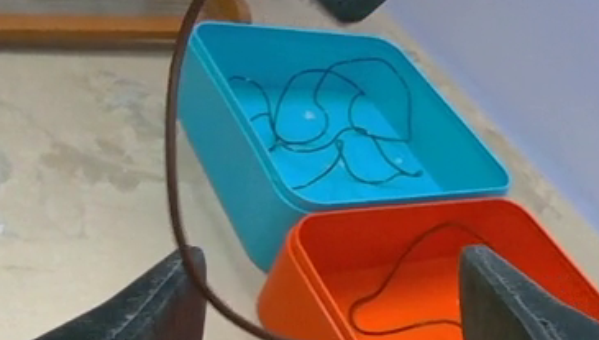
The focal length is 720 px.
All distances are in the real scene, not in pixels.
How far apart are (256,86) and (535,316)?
47.2 cm

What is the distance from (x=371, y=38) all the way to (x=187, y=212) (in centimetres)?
22.8

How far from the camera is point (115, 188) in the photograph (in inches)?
16.97

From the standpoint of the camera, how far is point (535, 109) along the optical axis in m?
0.642

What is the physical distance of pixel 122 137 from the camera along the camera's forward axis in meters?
0.469

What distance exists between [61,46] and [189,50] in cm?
10.3

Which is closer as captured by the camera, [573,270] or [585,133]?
[573,270]

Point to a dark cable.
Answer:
(352,150)

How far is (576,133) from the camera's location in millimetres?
607

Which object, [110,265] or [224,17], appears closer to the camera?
[110,265]

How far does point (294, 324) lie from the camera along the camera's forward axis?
0.360 meters

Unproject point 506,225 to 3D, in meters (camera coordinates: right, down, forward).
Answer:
(0.137, 0.037, 0.465)

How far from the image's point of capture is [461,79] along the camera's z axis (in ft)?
2.341

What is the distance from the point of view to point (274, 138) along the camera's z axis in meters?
0.520

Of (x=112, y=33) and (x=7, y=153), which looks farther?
(x=112, y=33)

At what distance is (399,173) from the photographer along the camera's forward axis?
0.539 metres

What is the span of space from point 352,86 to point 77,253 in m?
0.296

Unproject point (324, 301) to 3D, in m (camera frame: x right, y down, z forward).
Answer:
(0.012, 0.063, 0.339)
